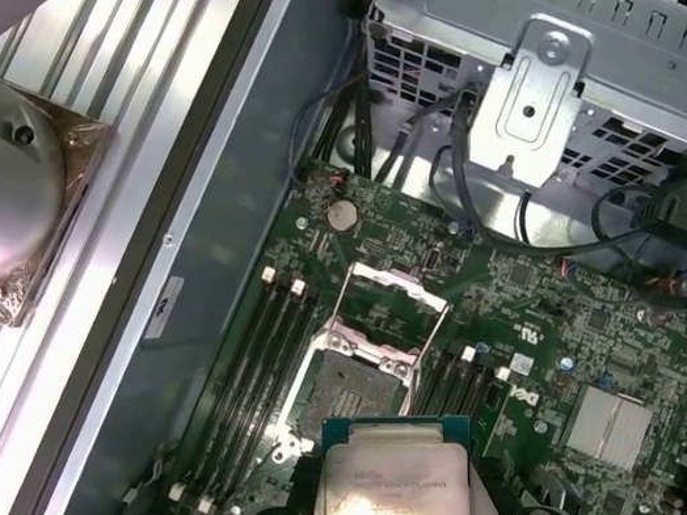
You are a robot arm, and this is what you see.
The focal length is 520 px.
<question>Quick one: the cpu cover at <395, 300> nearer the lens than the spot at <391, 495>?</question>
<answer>no</answer>
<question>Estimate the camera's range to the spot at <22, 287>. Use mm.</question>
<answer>371 millimeters</answer>
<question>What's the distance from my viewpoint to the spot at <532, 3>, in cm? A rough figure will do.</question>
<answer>27 centimeters</answer>
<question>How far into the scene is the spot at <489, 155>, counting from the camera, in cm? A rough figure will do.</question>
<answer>26 centimeters</answer>
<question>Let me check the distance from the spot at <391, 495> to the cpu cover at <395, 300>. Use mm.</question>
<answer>197 millimeters</answer>
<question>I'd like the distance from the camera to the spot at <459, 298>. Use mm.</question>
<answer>338 millimeters</answer>
